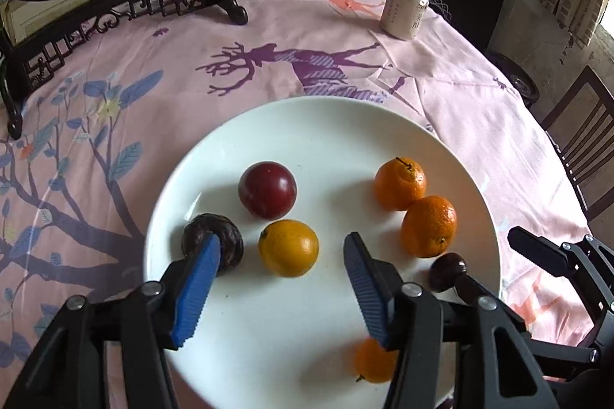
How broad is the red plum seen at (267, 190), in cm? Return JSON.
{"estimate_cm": 3.9}
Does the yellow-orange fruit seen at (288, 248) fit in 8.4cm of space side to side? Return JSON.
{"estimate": true}
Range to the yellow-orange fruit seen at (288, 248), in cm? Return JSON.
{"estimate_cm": 14.8}
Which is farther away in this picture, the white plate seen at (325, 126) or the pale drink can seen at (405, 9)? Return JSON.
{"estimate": "pale drink can"}
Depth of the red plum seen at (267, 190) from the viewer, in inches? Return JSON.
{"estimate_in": 6.7}
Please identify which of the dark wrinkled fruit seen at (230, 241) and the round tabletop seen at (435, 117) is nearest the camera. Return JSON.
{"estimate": "dark wrinkled fruit"}
